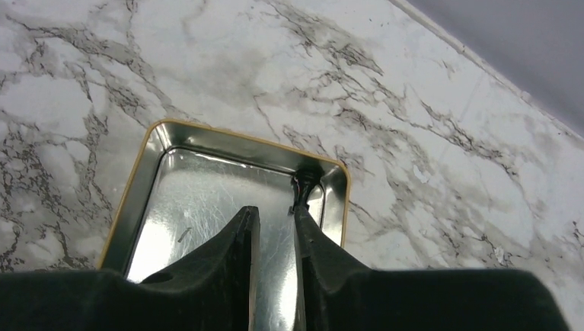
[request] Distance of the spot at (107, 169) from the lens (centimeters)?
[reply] It's about 21.0 centimeters away.
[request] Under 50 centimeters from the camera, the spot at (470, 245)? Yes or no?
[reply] yes
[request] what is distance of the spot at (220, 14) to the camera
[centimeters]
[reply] I'd say 26.1 centimeters.
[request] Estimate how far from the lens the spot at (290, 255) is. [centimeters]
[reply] Maybe 21.9 centimeters.
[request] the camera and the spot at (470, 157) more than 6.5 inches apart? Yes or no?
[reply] yes
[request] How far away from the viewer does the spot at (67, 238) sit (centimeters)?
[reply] Close to 19.4 centimeters.
